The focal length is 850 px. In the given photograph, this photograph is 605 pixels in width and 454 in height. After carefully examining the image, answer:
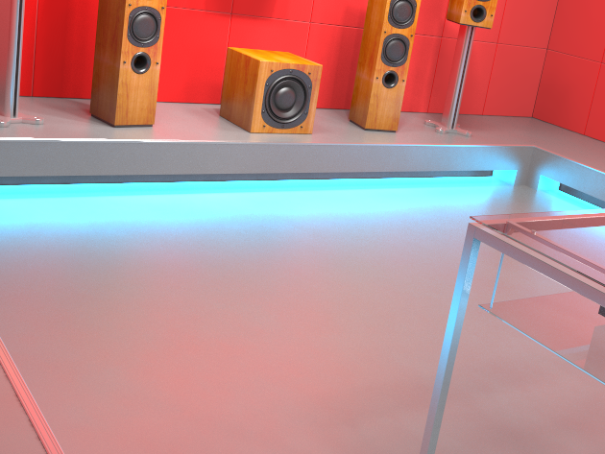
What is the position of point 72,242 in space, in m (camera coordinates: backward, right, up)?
(-3.19, -0.83, -0.05)

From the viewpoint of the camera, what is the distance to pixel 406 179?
481cm

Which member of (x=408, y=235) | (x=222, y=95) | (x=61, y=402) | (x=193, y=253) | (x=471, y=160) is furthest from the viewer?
(x=471, y=160)

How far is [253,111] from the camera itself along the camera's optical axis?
4.16 meters

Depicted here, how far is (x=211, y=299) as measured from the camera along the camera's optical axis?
288 cm

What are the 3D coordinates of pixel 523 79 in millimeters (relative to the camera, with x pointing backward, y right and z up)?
(-5887, 1564, 1046)

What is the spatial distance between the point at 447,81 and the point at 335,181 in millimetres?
1464

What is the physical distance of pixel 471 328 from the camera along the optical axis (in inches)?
116

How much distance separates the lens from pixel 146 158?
12.3 ft

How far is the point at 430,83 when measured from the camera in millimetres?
5460

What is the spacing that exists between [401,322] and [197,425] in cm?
98

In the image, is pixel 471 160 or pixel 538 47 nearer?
pixel 471 160

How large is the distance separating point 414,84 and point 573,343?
3.82m

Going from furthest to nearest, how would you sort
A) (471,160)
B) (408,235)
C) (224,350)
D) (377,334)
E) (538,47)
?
(538,47) → (471,160) → (408,235) → (377,334) → (224,350)

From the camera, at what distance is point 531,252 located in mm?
1660

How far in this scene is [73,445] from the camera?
6.63ft

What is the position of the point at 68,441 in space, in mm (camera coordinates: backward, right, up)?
(-2036, -535, -492)

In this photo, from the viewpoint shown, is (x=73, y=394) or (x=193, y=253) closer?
(x=73, y=394)

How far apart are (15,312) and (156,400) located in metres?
0.62

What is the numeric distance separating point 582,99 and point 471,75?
0.79m

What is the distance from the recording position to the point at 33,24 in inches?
161

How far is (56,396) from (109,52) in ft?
6.69
